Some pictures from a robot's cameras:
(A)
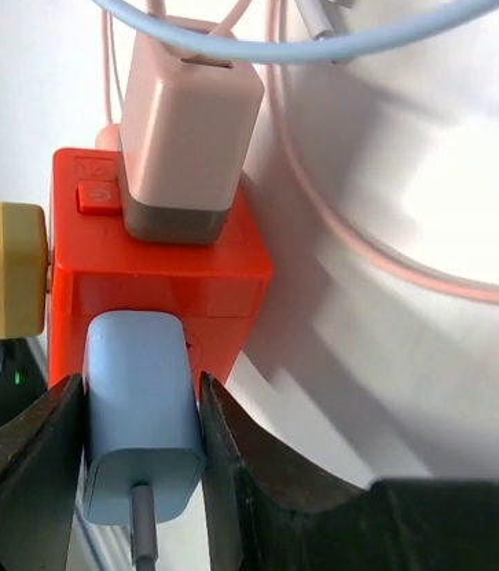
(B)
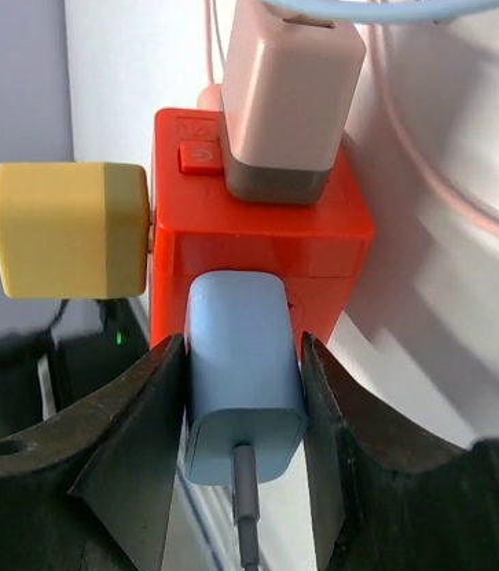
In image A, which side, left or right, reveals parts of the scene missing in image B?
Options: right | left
right
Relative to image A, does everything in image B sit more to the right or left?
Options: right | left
right
